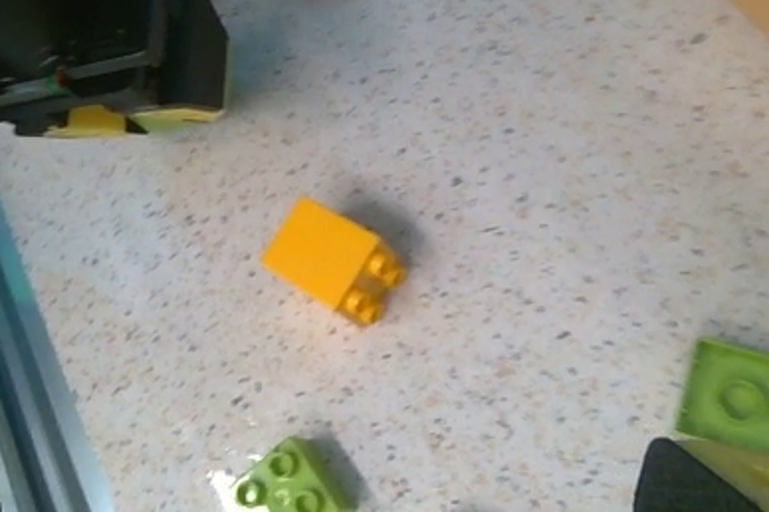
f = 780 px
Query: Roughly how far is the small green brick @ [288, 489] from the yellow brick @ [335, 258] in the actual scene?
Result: Somewhere around 8.3 centimeters.
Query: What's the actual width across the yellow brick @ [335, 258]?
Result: Probably around 3.2 centimeters.
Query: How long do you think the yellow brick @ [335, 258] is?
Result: 4.9 centimeters end to end.
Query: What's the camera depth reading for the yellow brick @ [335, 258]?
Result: Estimated at 28.4 centimeters.
